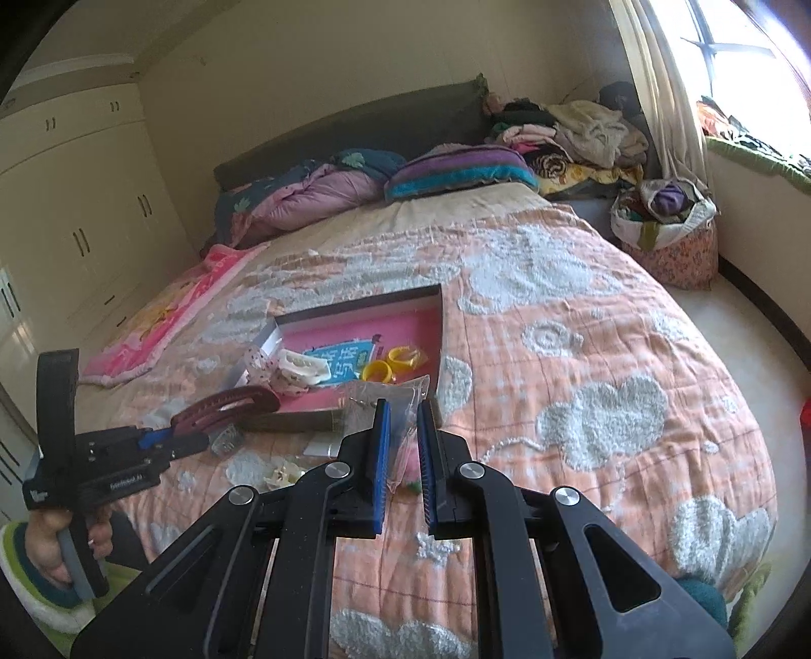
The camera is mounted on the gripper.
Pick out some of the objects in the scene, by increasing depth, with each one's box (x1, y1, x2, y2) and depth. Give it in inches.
- floral comforter: [79, 184, 777, 658], 12.1 in
- yellow tape roll: [361, 360, 393, 384], 14.0 in
- yellow tape roll: [386, 346, 424, 374], 14.2 in
- blue packet: [303, 340, 376, 386], 16.0 in
- open cardboard box: [224, 285, 444, 457], 17.9 in
- pink blanket: [80, 245, 264, 387], 30.3 in
- purple striped pillow: [385, 144, 538, 201], 44.3 in
- clothes pile: [484, 94, 649, 200], 48.9 in

